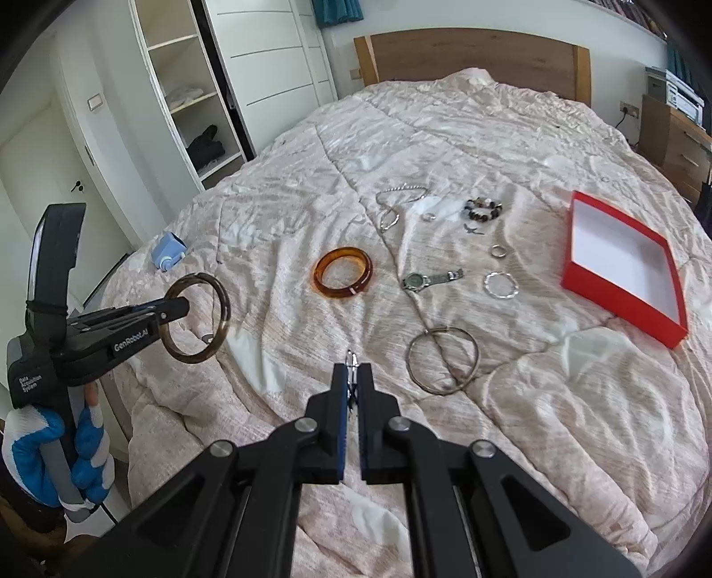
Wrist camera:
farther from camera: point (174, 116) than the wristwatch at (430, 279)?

yes

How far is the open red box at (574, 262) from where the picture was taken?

214 millimetres

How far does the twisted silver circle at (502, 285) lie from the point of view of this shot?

268 millimetres

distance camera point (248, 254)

408 millimetres

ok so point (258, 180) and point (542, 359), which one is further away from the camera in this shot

point (258, 180)

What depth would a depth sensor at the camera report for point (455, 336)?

249 millimetres

